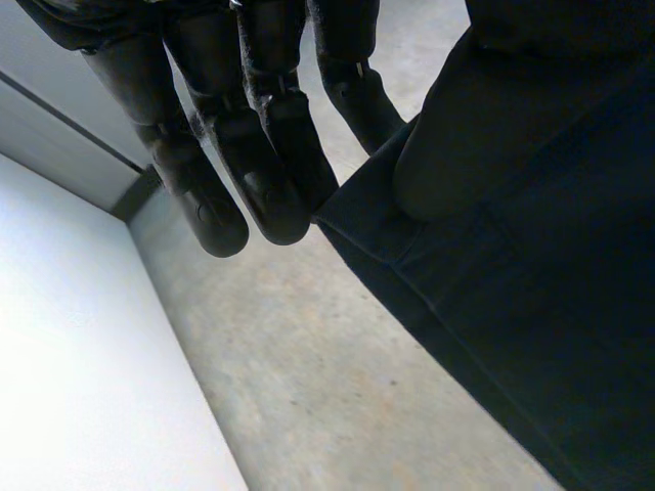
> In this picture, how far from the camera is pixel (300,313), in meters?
0.785 metres
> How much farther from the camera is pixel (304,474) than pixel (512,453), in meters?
0.130 metres
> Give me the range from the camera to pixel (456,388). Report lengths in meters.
0.563 metres
